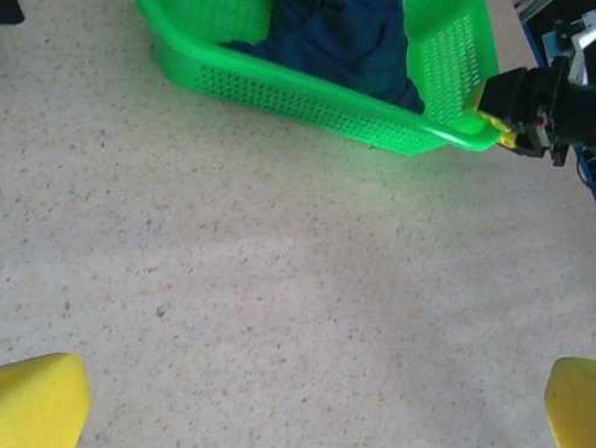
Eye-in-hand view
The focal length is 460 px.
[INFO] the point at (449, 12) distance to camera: 552 mm
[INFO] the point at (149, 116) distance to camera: 401 mm
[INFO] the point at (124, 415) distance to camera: 322 mm
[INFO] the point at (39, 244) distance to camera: 332 mm
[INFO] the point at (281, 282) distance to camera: 406 mm
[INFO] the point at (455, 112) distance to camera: 519 mm
